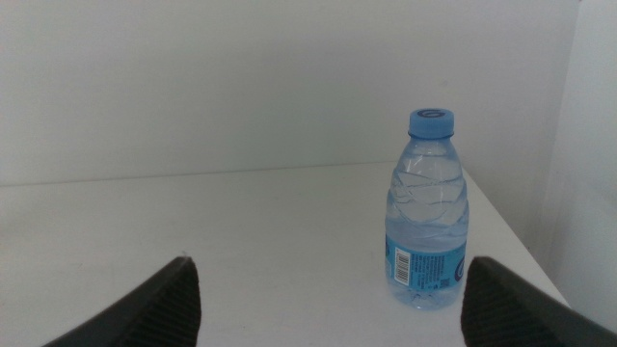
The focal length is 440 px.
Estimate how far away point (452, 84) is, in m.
0.61
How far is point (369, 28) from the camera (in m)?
0.57
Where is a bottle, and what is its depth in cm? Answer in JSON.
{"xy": [427, 211], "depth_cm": 33.5}
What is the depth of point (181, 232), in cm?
49.3
